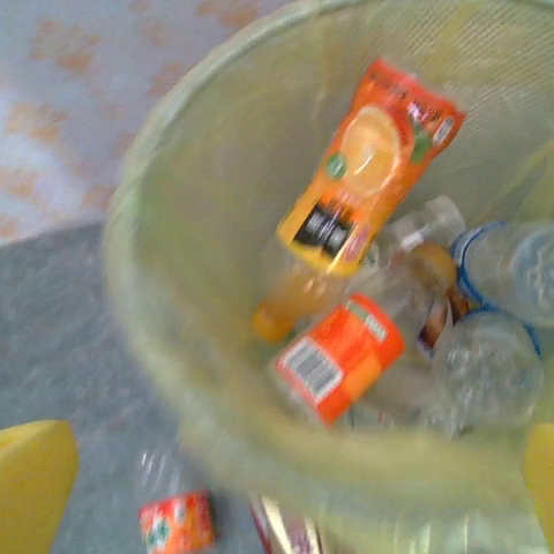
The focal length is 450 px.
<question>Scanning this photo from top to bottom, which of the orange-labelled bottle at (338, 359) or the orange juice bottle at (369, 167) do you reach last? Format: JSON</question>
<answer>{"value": "the orange-labelled bottle"}</answer>
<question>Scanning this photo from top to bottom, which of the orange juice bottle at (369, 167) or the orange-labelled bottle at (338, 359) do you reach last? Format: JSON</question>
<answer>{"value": "the orange-labelled bottle"}</answer>
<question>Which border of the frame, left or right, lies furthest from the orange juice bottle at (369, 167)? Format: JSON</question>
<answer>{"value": "left"}</answer>
